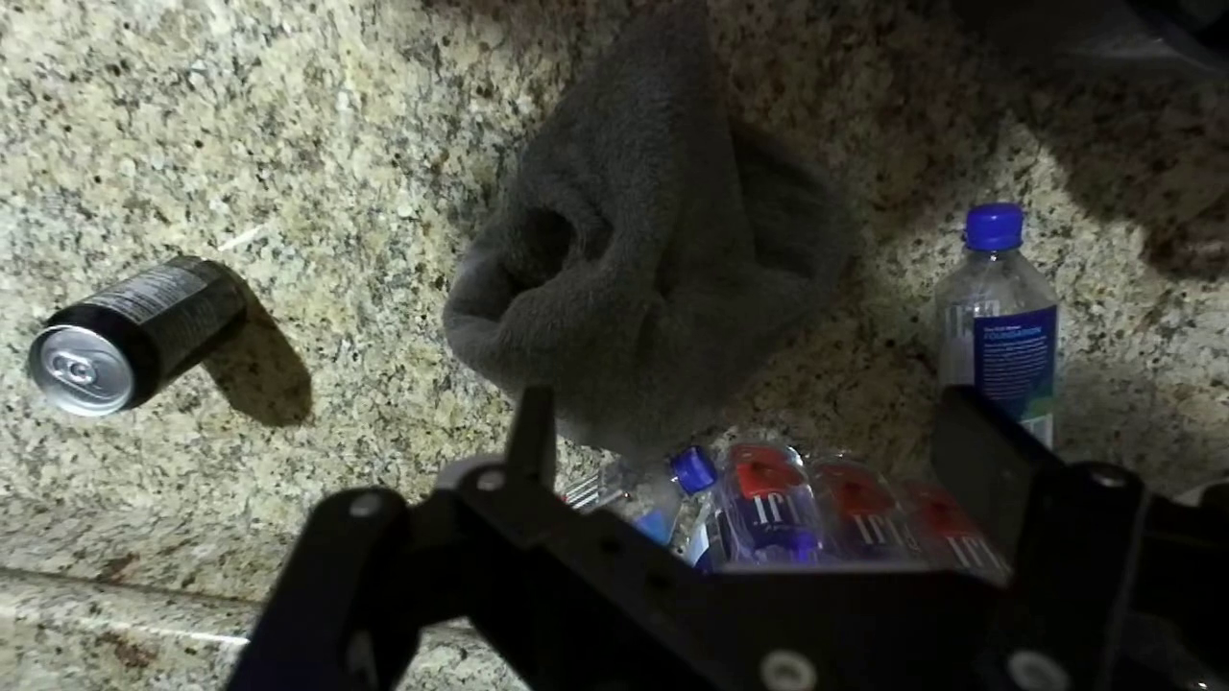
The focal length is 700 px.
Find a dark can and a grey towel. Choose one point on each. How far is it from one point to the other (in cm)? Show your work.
Dark can: at (145, 327), depth ≈ 39.2 cm
Grey towel: at (634, 259), depth ≈ 33.9 cm
Difference across the image ≈ 27.2 cm
Depth difference = 39.2 - 33.9 = 5.3 cm
Straight-line distance = √(difference across the image² + depth difference²) = √(27.2² + 5.3²) = 27.7 cm
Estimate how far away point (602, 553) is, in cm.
9.1
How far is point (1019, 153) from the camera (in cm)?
44.7
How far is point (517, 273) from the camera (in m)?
0.413
